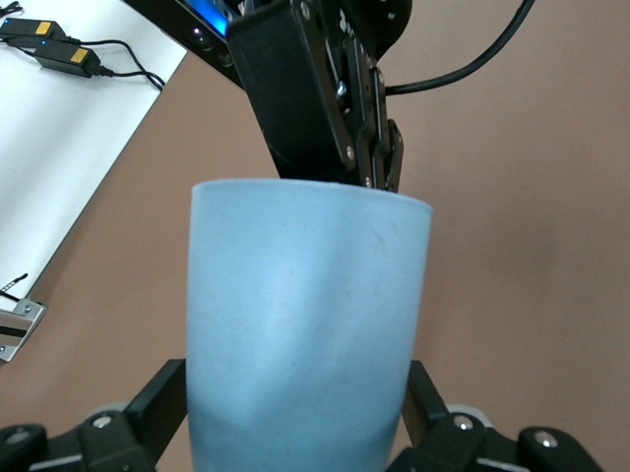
For the fingers to line up with the cup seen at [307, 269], the hand should shift 0.8 cm right.
The distance from the camera to the cup comes out to 10.1 cm.
